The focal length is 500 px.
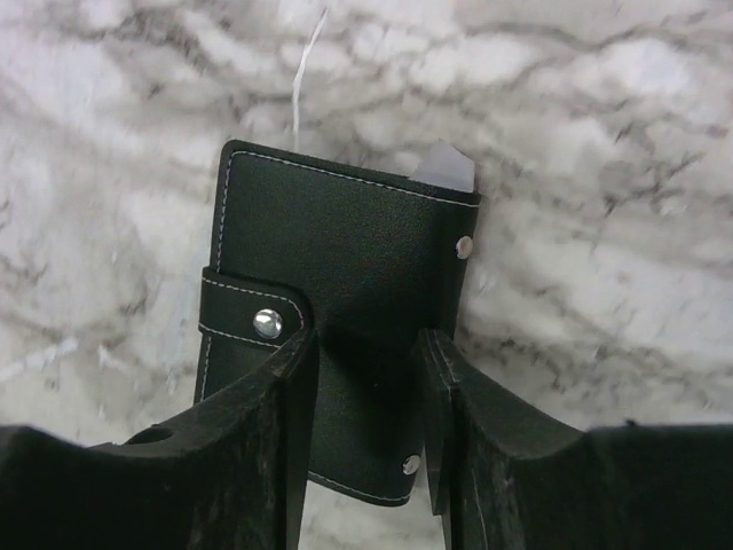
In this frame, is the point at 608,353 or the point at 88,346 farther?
the point at 88,346

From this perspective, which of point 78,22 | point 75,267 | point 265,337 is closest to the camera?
point 265,337

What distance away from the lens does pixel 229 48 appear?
16.7cm

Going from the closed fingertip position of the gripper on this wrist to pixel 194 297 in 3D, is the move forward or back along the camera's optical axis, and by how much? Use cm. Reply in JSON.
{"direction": "forward", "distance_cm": 4.1}

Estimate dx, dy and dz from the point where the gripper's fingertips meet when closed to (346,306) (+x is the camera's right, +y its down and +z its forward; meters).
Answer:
(-0.007, -0.010, 0.001)

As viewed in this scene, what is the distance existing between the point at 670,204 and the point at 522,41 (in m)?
0.060

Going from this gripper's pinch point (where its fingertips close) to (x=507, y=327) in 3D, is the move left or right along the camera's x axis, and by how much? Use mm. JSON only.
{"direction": "right", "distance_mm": 42}

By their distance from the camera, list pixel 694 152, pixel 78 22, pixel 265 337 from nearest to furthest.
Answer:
1. pixel 694 152
2. pixel 265 337
3. pixel 78 22

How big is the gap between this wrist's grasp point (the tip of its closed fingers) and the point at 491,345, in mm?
38

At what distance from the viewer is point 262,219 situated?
154mm

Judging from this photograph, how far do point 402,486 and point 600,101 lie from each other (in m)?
0.131

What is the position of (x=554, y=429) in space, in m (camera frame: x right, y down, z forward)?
(0.029, 0.023, 0.074)

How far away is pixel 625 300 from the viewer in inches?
5.37

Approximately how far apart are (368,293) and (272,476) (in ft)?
0.224

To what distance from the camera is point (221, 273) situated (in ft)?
0.532

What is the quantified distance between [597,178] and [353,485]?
121 mm

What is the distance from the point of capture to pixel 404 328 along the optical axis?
0.147 m

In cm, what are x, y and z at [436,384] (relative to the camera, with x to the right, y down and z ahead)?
(1.5, 2.3, 10.5)

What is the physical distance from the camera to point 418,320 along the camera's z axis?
0.477ft

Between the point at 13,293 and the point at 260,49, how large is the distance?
159 mm

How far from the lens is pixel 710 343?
5.13 inches

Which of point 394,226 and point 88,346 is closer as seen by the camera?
point 394,226

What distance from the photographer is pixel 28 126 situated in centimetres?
20.5

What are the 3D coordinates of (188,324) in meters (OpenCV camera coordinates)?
(-0.068, 0.019, 0.193)

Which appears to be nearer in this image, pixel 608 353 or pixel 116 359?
pixel 608 353

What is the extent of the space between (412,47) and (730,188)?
95mm

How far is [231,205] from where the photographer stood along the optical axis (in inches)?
6.16
